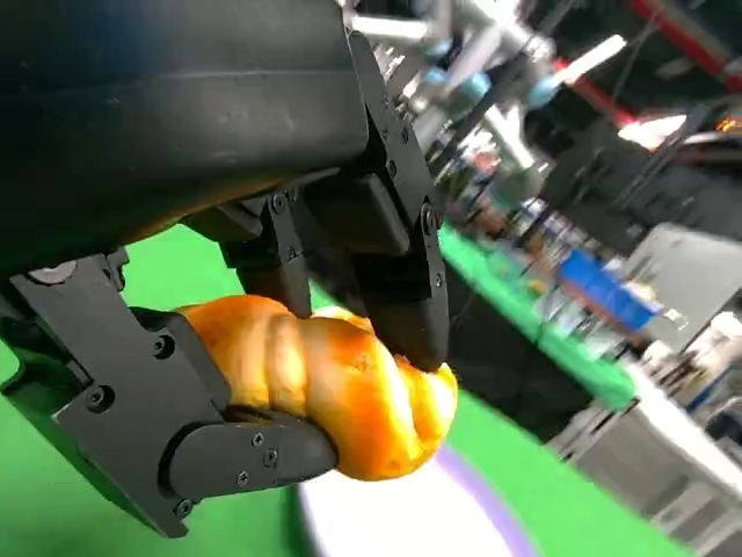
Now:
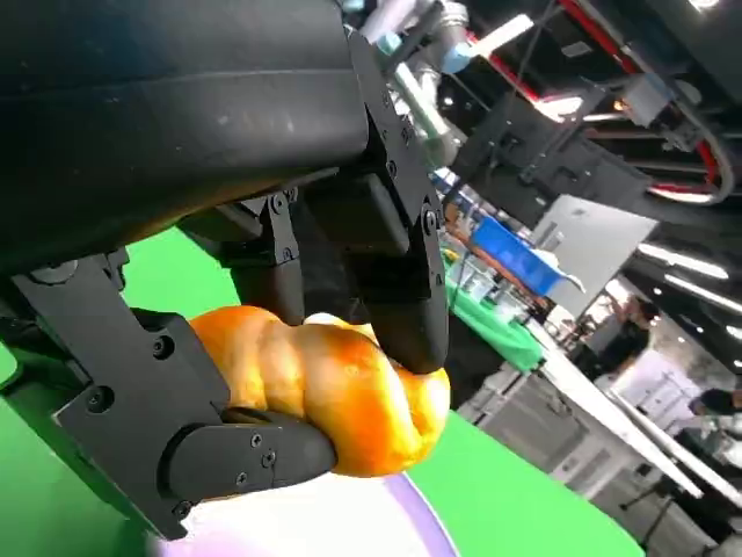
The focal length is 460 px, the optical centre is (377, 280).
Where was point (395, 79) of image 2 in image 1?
[485, 118]
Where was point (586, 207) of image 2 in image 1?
[686, 236]
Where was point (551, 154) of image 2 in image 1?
[647, 180]
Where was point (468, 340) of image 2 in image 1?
[553, 375]
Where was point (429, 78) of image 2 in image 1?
[515, 112]
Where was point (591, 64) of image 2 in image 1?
[693, 82]
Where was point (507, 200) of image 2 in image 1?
[597, 228]
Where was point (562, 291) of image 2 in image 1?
[660, 326]
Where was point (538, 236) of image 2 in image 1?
[632, 267]
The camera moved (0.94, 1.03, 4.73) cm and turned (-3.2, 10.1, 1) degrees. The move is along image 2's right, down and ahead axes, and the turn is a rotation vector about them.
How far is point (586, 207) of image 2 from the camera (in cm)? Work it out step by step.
In image 1: (686, 236)
Lens distortion: small
With the camera's turn undone = (686, 236) rotated by (3.2, -10.1, -1) degrees = (580, 211)
Disparity in x = 580 − 586 = -6 px, too small to triangulate
Depth by eye ≈ 155.7 cm
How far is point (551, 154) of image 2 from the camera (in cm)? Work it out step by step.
In image 1: (647, 180)
Lens distortion: small
With the camera's turn undone = (647, 180) rotated by (3.2, -10.1, -1) degrees = (548, 158)
Disparity in y = 158 − 154 = 4 px, too small to triangulate
Depth by eye ≈ 228.3 cm
